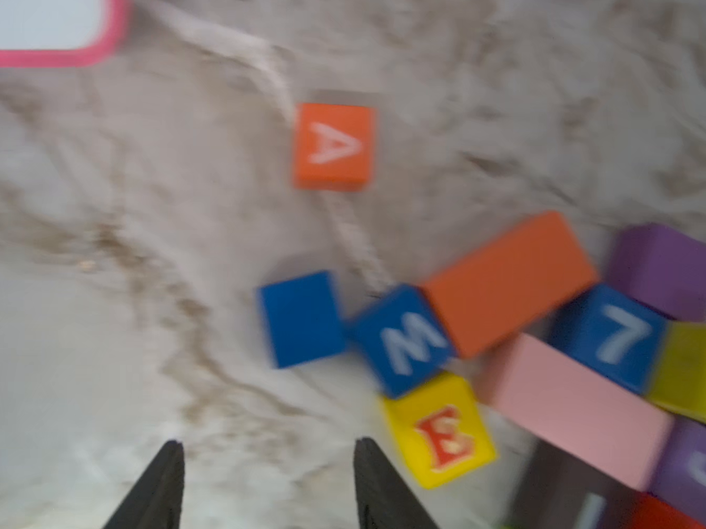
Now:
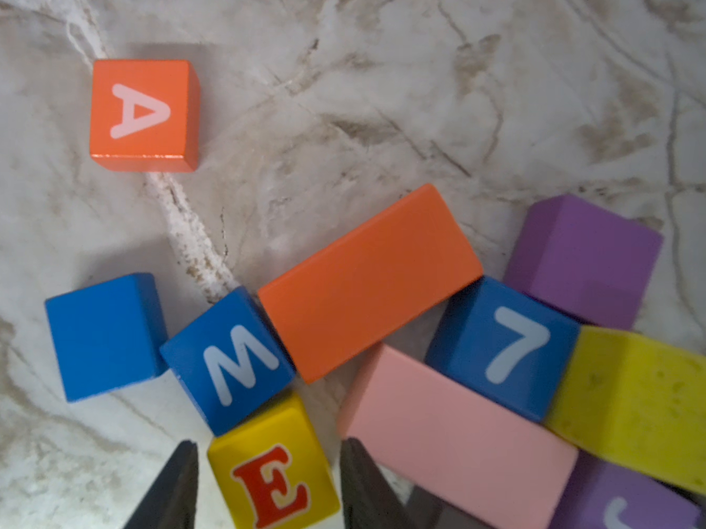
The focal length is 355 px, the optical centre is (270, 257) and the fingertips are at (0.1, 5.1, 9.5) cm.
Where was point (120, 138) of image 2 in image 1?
[317, 164]
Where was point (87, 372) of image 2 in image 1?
[293, 346]
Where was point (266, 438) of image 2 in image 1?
[438, 399]
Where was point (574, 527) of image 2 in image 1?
[668, 475]
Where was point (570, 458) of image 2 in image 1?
[662, 421]
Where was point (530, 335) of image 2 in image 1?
[632, 326]
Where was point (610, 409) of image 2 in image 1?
[702, 382]
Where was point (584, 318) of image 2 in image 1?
[671, 315]
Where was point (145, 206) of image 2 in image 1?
[317, 217]
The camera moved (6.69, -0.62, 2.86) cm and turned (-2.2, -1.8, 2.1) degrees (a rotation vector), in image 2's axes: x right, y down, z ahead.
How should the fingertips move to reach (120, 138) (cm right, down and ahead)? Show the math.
In image 1: (317, 164)
Lens distortion: small
Corrected for the turn = (317, 164) rotated by (2.2, 1.8, -2.1) degrees = (325, 147)
Shift in x = 325 − 120 = 205 px
Pixels from centre = 325 − 270 = 55 px
Depth = (focal length × move right − pixels from centre × move ahead) ÷ shift = (355 × 6.69 − 55 × 2.86) ÷ 205 = (2374.95 − 157.3) ÷ 205 = 2217.65 ÷ 205 = 10.8 cm
Right of the camera ≈ -4.6 cm
Down from the camera ≈ -3.4 cm
Offset = (right, down, depth) − fingertips = (-4.6, -3.4, 10.8) − (0.1, 5.1, 9.5) = (-4.7, -8.5, 1.3) cm
Between the fingers? no
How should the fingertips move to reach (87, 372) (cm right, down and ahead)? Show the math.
In image 1: (293, 346)
Lens distortion: small
Corrected for the turn = (293, 346) rotated by (2.2, 1.8, -2.1) degrees = (307, 331)
Shift in x = 307 − 87 = 220 px
Pixels from centre = 307 − 270 = 37 px
Depth = (focal length × move right − pixels from centre × move ahead) ÷ shift = (355 × 6.69 − 37 × 2.86) ÷ 220 = (2374.95 − 105.82) ÷ 220 = 2269.13 ÷ 220 = 10.3 cm
Right of the camera ≈ -5.3 cm
Down from the camera ≈ 3.1 cm
Offset = (right, down, depth) − fingertips = (-5.3, 3.1, 10.3) − (0.1, 5.1, 9.5) = (-5.4, -2.0, 0.8) cm
Between the fingers? no
